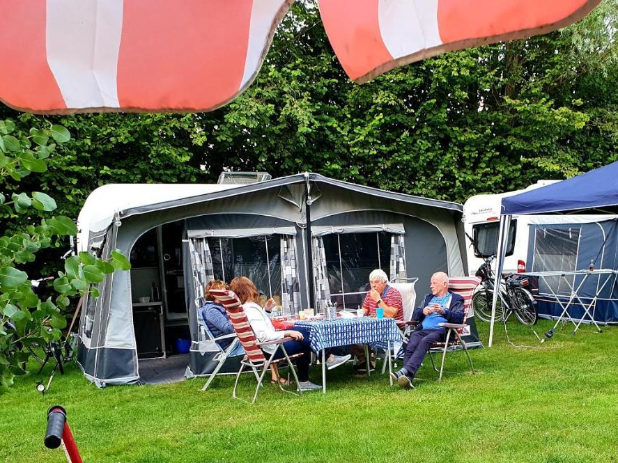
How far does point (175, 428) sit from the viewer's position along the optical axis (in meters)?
4.60

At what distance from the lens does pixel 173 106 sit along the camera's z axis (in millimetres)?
1416

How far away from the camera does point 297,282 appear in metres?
6.75

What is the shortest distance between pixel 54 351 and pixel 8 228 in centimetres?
341

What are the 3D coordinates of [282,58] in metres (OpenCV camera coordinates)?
(-0.47, -3.08, 12.27)

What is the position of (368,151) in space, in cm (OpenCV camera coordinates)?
(105, -142, 1213)

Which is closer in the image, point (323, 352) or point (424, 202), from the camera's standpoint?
point (323, 352)

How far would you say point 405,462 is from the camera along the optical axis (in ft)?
11.8

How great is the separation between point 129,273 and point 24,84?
18.6ft

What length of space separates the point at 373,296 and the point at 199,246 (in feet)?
5.57

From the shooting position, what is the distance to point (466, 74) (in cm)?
1199

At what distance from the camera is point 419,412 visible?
15.0 ft

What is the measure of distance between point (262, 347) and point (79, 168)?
234 inches

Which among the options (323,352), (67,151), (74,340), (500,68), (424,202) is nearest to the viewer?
(323,352)

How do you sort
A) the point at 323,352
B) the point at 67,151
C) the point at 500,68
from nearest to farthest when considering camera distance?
the point at 323,352 → the point at 67,151 → the point at 500,68

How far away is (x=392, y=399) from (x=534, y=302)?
4347mm

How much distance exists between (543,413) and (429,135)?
8.80 m

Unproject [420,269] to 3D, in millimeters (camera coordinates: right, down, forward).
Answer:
(1179, 398, 7199)

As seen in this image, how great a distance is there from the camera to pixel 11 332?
1.71 meters

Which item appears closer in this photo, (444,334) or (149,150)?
(444,334)

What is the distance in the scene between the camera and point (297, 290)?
266 inches

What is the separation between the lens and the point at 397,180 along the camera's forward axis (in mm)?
12522

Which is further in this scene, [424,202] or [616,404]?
[424,202]
